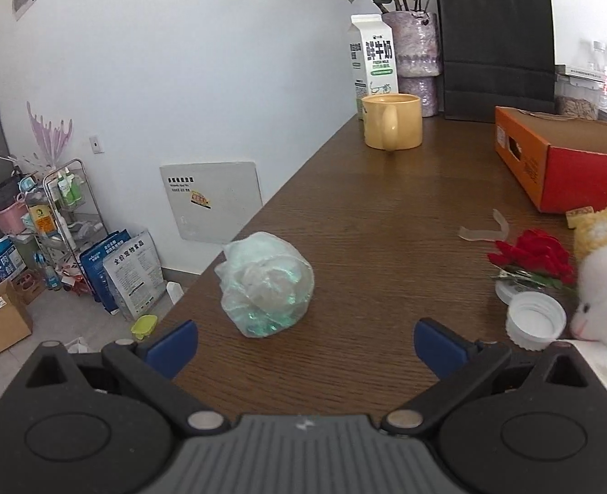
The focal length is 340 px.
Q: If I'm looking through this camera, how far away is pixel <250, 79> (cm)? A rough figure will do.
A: 88 cm
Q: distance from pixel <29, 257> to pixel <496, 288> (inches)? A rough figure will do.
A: 90 in
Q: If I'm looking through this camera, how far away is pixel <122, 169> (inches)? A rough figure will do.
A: 50 in
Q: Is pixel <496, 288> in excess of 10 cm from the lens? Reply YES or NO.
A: YES
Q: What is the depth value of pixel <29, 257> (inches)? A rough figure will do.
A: 63 in
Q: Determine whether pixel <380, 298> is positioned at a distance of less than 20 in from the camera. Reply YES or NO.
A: YES
